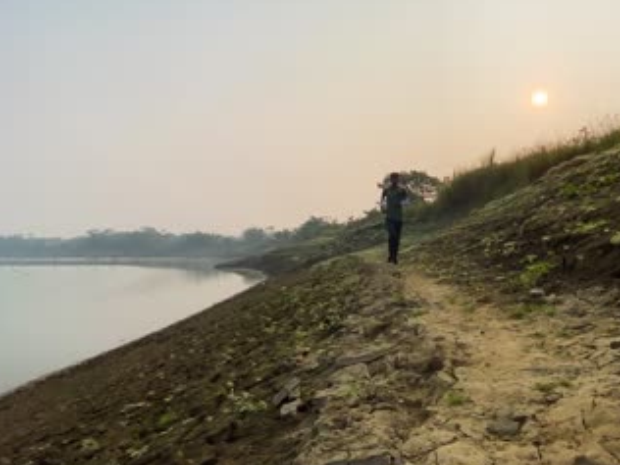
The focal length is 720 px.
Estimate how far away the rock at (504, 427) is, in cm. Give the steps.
Edge pixels: (487, 424), (522, 427)
Physical span ≈ 26.8 cm
Apparent span = √((522 − 487)² + (427 − 424)²) = 35 px
Depth = focal length × physical span / apparent span = 720 × 26.8 / 35 = 551.3 cm
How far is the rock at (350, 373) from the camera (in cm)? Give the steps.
Edge pixels: (330, 379), (368, 369)
Physical span ≈ 40.6 cm
Apparent span = √((368 − 330)² + (379 − 369)²) = 39 px
Depth = focal length × physical span / apparent span = 720 × 40.6 / 39 = 749.5 cm
